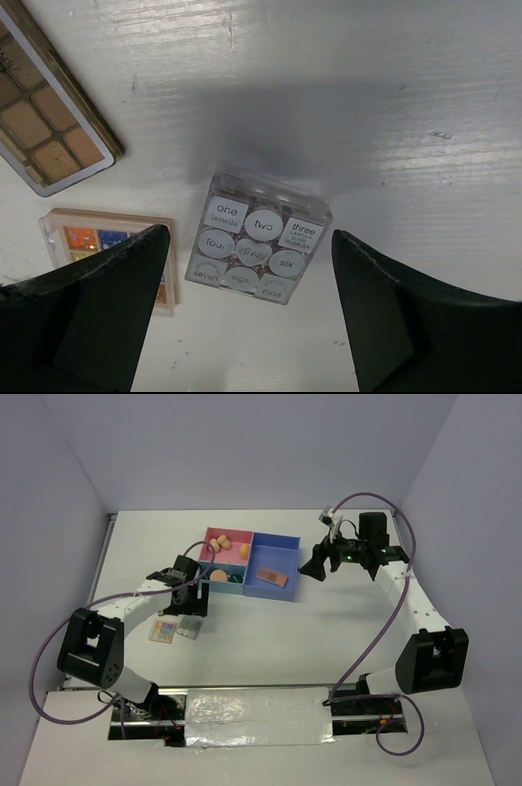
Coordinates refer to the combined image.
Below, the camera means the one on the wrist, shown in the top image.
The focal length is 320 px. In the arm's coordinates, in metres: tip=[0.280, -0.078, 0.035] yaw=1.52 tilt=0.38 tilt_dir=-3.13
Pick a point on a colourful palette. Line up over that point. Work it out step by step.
Colourful palette: pixel (98, 237)
Going straight down, the gripper lands at: (250, 213)
Error right in the picture ≈ -0.088 m
Error up in the picture ≈ -0.021 m
Picture right, in the arm's axes = (cos(yaw), sin(yaw)) = (cos(1.52), sin(1.52)) = (0.051, 0.999)
Picture up, in the arm's axes = (-sin(yaw), cos(yaw)) = (-0.999, 0.051)
Move = error right × picture right + error up × picture up = -0.088 × (0.051, 0.999) + (-0.021) × (-0.999, 0.051) = (0.016, -0.089) m
Goal = tip + move = (0.280, -0.078) + (0.016, -0.089) = (0.296, -0.167) m
Length of the move = √(0.016² + (-0.089)²) = 0.090 m
Lined up already (within 0.02 m)? 0.090 ≥ 0.02, so no
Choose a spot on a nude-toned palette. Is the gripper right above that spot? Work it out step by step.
Nude-toned palette: pixel (45, 122)
Going straight down, the gripper lands at: (250, 213)
Error right in the picture ≈ -0.095 m
Error up in the picture ≈ 0.046 m
Picture right, in the arm's axes = (cos(yaw), sin(yaw)) = (cos(1.52), sin(1.52)) = (0.051, 0.999)
Picture up, in the arm's axes = (-sin(yaw), cos(yaw)) = (-0.999, 0.051)
Move = error right × picture right + error up × picture up = -0.095 × (0.051, 0.999) + 0.046 × (-0.999, 0.051) = (-0.051, -0.093) m
Goal = tip + move = (0.280, -0.078) + (-0.051, -0.093) = (0.229, -0.171) m
Length of the move = √((-0.051)² + (-0.093)²) = 0.106 m
Lined up (within 0.02 m)? 0.106 ≥ 0.02, so no
